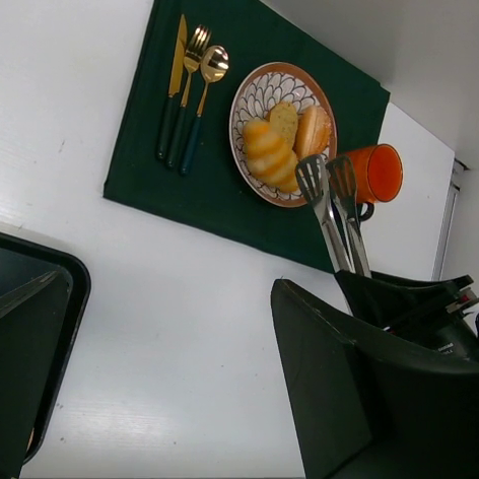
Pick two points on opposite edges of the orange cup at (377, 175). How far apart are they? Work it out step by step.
Real span ≈ 8.7 cm
Endpoints: (369, 146), (384, 201)
Span in the image = √((384 − 369)² + (201 − 146)²) = 57 px
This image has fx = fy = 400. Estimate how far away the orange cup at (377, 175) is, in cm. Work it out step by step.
Distance = focal length × real span / span in the image = 400 × 8.7 / 57 = 61.1 cm
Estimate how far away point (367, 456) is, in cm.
7.8
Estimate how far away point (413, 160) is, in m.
0.790
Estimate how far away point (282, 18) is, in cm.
59.6
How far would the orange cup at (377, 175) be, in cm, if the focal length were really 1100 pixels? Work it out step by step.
Distance = focal length × real span / span in the image = 1100 × 8.7 / 57 = 167.9 cm
